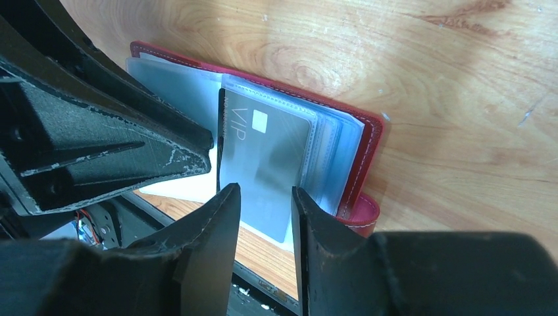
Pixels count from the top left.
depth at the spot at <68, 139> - 13 cm
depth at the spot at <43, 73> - 11 cm
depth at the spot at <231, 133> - 16 cm
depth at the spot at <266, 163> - 15 cm
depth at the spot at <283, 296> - 23 cm
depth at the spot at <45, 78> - 11 cm
